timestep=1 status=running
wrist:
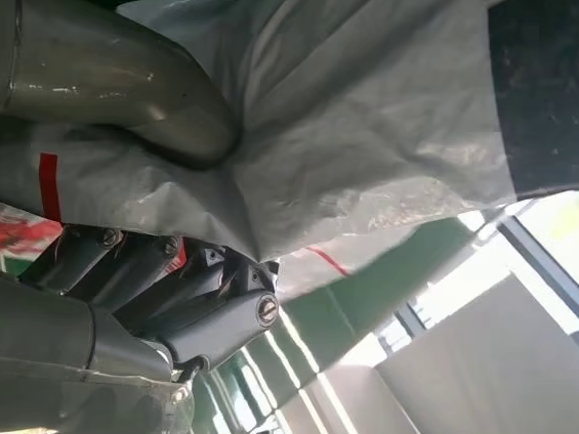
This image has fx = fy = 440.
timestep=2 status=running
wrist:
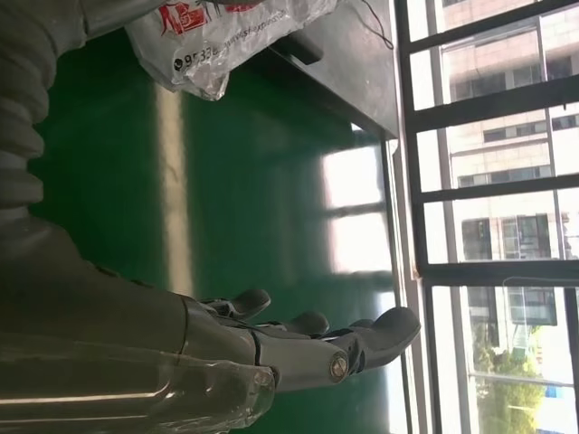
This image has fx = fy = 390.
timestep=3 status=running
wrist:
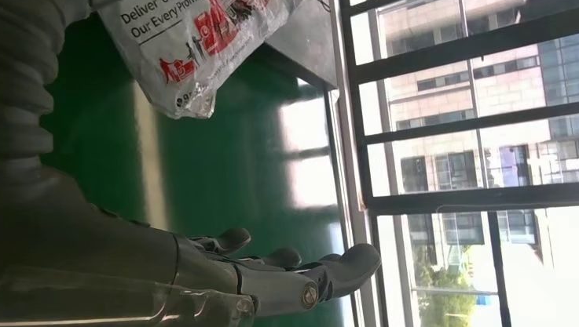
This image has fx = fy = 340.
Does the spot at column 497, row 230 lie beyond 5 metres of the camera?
Nope.
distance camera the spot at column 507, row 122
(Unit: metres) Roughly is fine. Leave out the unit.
2.6
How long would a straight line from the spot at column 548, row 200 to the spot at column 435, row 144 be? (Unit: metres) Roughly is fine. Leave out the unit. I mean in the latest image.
0.9
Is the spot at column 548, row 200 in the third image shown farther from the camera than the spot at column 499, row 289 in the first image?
Nope.
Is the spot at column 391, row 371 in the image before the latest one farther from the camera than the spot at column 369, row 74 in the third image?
Nope.
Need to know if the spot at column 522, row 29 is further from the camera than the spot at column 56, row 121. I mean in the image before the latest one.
Yep.
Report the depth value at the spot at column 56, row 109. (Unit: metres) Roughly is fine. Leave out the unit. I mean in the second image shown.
0.3
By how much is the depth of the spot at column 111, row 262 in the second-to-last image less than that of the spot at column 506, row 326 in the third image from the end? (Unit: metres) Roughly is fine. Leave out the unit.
2.4
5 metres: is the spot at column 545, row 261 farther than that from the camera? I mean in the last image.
Nope.
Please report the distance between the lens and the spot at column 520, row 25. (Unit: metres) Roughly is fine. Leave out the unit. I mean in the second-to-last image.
2.8
